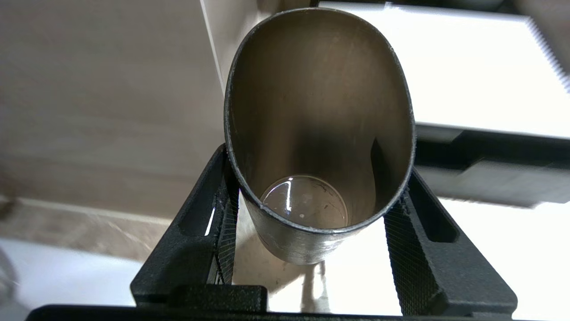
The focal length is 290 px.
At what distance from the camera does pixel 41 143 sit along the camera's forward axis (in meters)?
0.381

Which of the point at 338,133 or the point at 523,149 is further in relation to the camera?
the point at 523,149

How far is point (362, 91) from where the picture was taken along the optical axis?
0.131m

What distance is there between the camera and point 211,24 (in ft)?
0.653

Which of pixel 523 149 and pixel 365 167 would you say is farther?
pixel 523 149

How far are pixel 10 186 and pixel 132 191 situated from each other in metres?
0.284

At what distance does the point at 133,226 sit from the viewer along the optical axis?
546mm

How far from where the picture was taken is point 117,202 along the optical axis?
51.8 cm

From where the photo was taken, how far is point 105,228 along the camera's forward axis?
545mm

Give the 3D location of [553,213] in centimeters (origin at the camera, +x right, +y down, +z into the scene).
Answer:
(22.5, 4.2, 23.7)

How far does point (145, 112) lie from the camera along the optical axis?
11.21 inches

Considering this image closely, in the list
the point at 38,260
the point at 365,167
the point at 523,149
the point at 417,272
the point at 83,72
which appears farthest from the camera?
the point at 38,260

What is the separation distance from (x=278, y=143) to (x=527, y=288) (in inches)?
8.28

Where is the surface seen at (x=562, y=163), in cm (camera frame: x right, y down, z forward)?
(20.2, 0.0, 20.7)

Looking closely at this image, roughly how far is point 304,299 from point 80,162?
0.385m

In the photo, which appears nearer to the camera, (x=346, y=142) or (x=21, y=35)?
(x=346, y=142)

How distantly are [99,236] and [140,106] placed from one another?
38.3cm

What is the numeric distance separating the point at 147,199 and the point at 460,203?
0.453 meters

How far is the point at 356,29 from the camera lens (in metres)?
0.115

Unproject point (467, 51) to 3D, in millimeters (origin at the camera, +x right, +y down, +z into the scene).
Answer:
(170, -104, 265)

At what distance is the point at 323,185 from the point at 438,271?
112 millimetres

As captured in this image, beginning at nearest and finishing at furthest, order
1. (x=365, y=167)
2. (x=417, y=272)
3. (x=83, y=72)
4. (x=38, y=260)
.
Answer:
1. (x=417, y=272)
2. (x=365, y=167)
3. (x=83, y=72)
4. (x=38, y=260)

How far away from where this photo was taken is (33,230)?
55.3 centimetres
